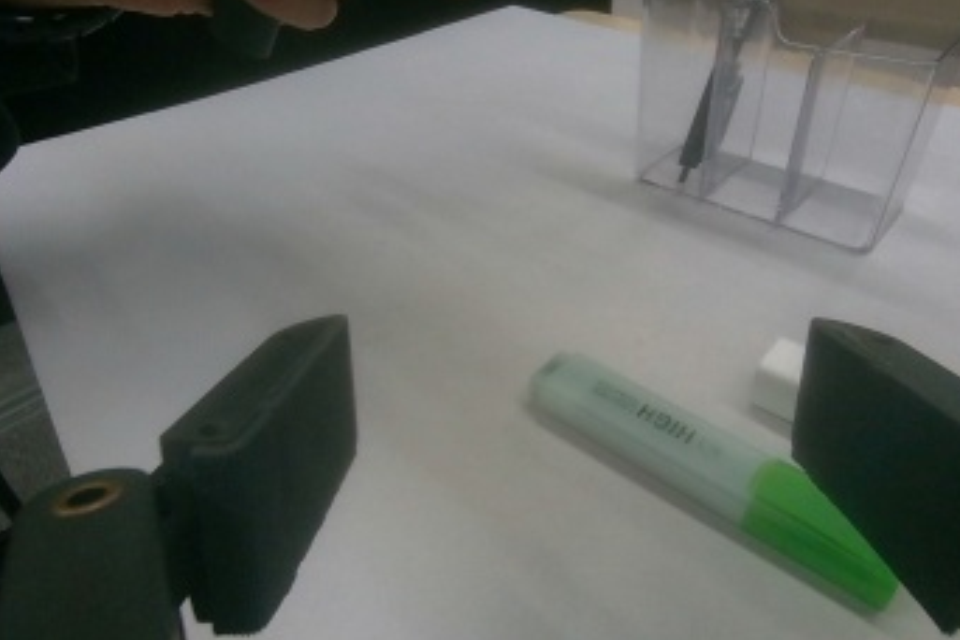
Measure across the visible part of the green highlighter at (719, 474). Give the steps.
Actual size ≈ 2.3 cm
Endpoints: (702, 503), (740, 441)
Size in the image = √((740 − 702)² + (503 − 441)²) = 73 px
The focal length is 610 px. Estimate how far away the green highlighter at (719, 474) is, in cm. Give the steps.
Depth = focal length × actual size / size in the image = 610 × 2.3 / 73 = 19.2 cm
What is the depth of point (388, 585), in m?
0.174
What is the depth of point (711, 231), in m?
0.301
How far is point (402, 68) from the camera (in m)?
0.505
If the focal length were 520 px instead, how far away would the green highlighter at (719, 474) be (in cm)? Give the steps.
Depth = focal length × actual size / size in the image = 520 × 2.3 / 73 = 16.4 cm
